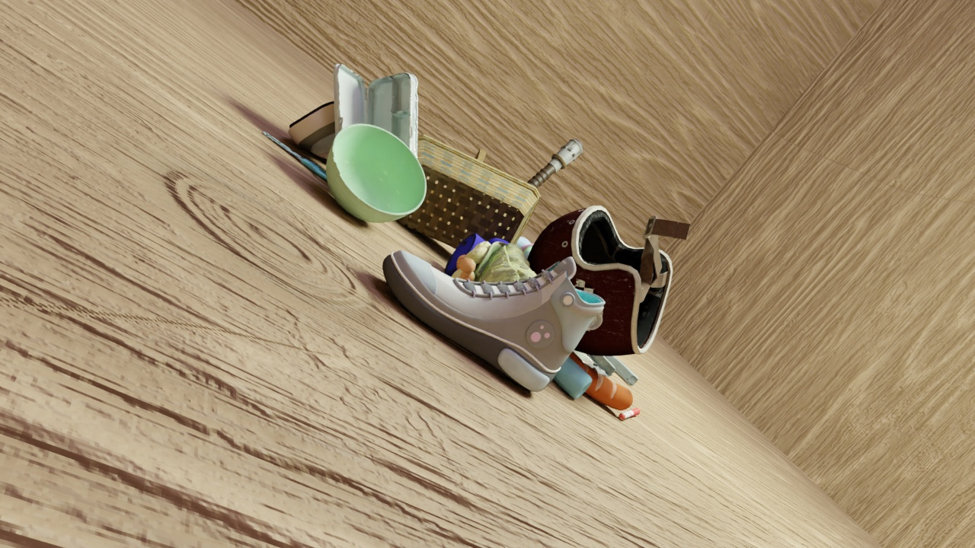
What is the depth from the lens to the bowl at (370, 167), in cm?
100.4
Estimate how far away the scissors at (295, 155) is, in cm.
105.4
